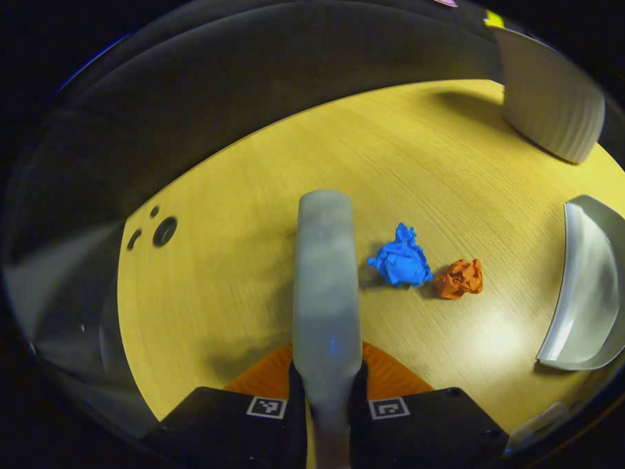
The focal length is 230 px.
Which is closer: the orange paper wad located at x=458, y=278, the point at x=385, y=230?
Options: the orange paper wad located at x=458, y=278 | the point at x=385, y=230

the orange paper wad located at x=458, y=278

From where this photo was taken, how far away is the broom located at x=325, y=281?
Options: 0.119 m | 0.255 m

0.119 m

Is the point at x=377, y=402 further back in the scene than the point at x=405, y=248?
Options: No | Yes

No

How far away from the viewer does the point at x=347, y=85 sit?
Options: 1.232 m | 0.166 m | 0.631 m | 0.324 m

0.324 m

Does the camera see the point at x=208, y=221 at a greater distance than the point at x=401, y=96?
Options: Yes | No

No

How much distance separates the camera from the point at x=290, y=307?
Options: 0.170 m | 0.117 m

0.170 m

